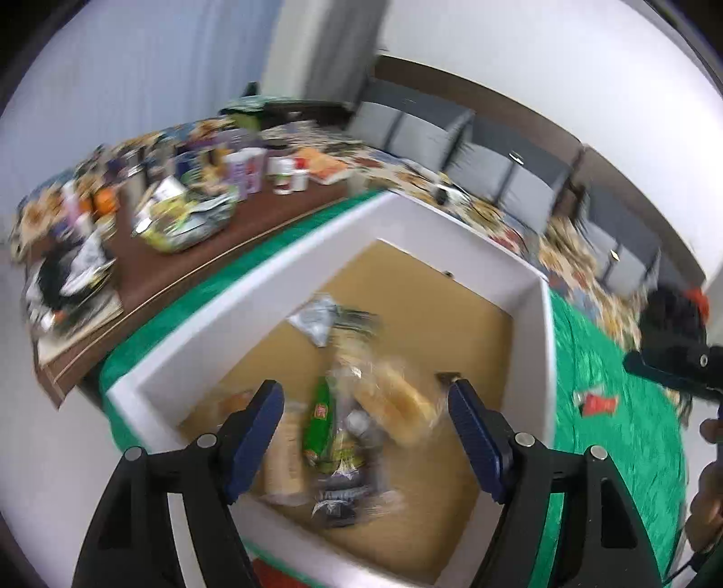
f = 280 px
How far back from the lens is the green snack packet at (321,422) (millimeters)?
245mm.

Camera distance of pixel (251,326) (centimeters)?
28.5cm.

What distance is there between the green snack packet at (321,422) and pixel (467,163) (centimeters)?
133.1cm.

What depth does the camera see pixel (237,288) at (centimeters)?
24.4cm.

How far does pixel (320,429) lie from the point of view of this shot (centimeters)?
24.1cm.

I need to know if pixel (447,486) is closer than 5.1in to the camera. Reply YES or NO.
NO.

